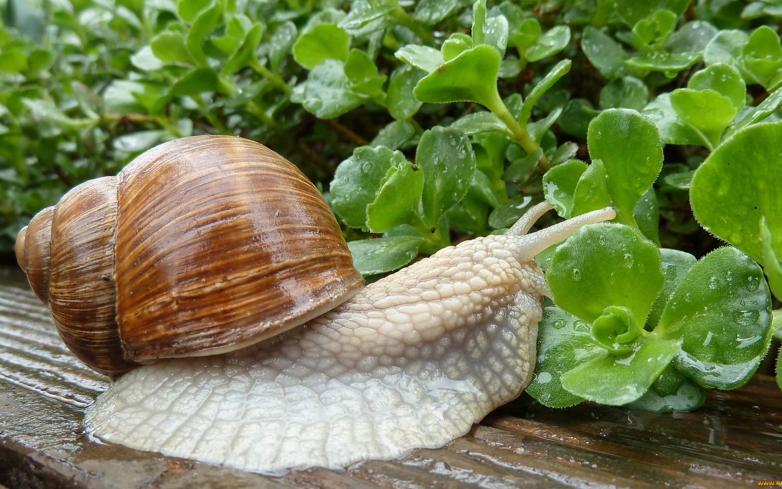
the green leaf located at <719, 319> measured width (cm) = 1.5
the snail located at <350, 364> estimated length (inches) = 3.0
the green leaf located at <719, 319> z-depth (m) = 0.084
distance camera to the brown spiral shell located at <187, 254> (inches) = 4.0
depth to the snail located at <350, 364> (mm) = 107
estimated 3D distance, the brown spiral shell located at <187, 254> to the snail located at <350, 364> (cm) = 2.6
